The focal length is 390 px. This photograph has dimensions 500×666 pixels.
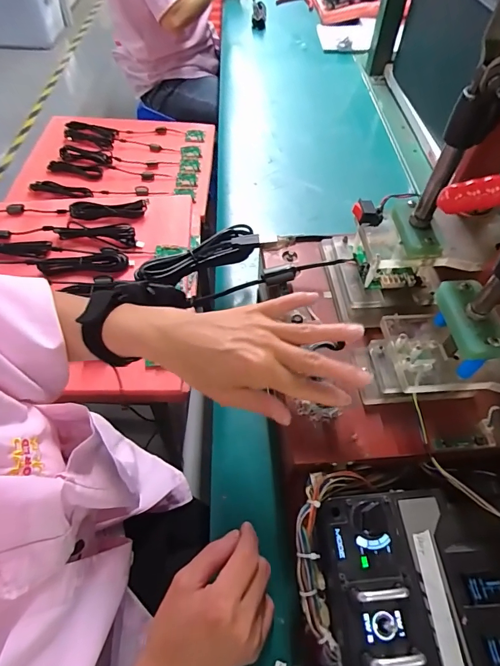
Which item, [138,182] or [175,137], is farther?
[175,137]

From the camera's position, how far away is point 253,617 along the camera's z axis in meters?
0.259

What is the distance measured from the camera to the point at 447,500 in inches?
11.16

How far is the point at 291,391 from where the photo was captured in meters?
0.281

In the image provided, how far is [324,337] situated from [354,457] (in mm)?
94

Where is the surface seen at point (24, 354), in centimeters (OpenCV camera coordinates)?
(-17.5, 1.7, 30.2)

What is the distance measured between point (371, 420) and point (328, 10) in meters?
1.176

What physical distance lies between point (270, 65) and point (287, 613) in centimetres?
93.9

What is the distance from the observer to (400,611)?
0.794 feet

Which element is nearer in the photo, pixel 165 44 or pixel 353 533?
pixel 353 533

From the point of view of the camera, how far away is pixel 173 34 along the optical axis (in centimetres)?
114.5

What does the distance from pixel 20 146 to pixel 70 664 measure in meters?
2.258

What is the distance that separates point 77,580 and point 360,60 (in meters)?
1.123

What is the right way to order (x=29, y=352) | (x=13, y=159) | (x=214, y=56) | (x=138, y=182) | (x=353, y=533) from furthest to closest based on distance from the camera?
(x=13, y=159)
(x=214, y=56)
(x=138, y=182)
(x=29, y=352)
(x=353, y=533)

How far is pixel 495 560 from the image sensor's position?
0.839ft

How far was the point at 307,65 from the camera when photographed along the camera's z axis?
878 mm

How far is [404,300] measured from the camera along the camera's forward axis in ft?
1.177

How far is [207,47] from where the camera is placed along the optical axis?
1.277 meters

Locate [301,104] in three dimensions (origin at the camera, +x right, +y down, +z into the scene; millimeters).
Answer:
(102, -455, 775)

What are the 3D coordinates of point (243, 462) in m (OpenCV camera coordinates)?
(-0.006, 0.123, 0.369)

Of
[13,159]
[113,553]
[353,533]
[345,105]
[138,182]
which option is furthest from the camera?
[13,159]

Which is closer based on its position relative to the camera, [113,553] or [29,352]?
[29,352]

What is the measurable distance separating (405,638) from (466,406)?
17.4 cm
